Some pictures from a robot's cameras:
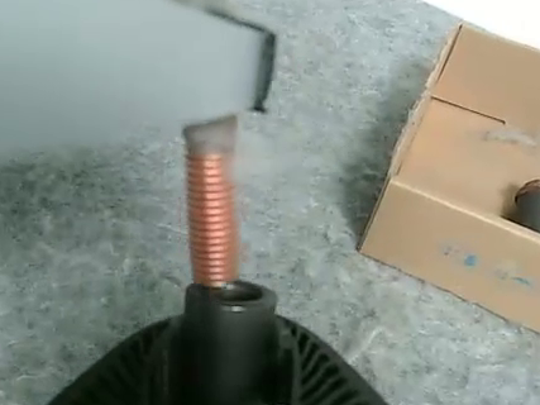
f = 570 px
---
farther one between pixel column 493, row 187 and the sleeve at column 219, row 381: pixel column 493, row 187
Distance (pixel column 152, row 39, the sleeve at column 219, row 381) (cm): 6
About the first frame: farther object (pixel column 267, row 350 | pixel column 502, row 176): pixel column 502, row 176
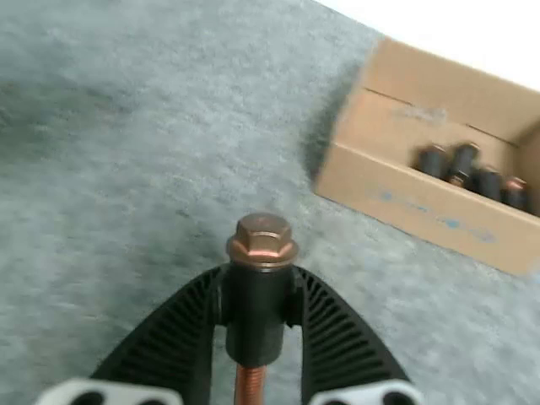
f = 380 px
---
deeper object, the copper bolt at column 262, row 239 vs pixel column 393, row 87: pixel column 393, row 87
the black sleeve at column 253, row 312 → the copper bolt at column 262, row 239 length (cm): 2
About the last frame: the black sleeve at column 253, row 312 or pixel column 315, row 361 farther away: black sleeve at column 253, row 312
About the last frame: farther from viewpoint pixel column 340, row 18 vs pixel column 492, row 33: pixel column 340, row 18
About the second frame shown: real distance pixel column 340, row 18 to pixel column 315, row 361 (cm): 46
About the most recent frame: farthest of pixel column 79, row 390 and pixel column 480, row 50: pixel column 480, row 50
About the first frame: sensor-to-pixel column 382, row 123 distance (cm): 35
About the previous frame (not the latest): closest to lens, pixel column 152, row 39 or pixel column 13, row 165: pixel column 152, row 39
